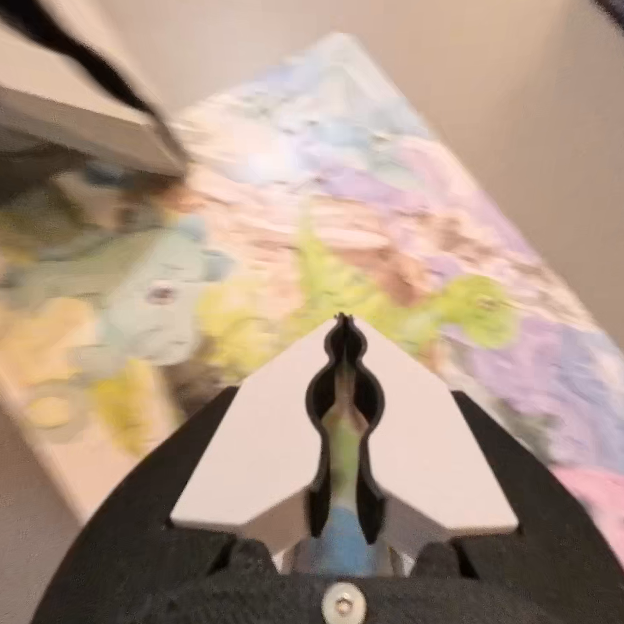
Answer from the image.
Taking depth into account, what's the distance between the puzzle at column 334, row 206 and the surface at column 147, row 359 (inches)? 4.1 inches
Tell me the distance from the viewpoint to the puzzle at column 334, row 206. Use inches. 6.8 inches
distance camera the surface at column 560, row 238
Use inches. 6.7 inches
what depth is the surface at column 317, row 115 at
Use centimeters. 18.8 centimeters
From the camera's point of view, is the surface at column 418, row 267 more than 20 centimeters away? No
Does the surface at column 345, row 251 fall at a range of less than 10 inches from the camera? Yes
